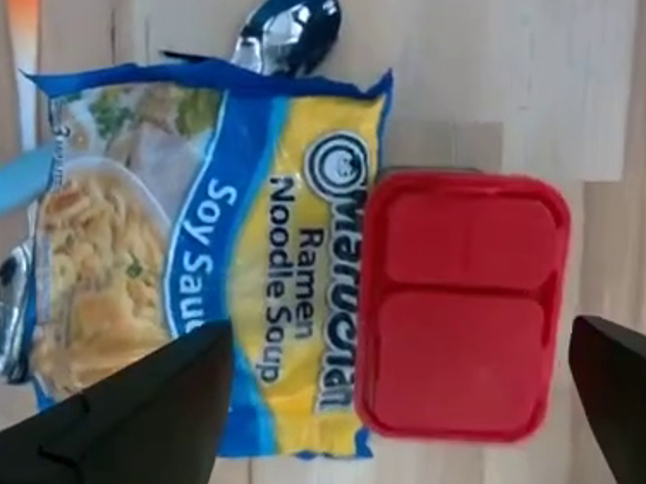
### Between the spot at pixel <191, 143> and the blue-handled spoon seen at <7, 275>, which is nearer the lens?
spot at pixel <191, 143>

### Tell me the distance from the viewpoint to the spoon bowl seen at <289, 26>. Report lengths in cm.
19.5

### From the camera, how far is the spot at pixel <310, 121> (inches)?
6.8

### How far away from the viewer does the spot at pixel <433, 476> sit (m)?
0.220

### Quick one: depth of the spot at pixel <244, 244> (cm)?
17.4

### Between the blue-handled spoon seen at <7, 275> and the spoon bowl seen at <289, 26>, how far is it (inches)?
5.3

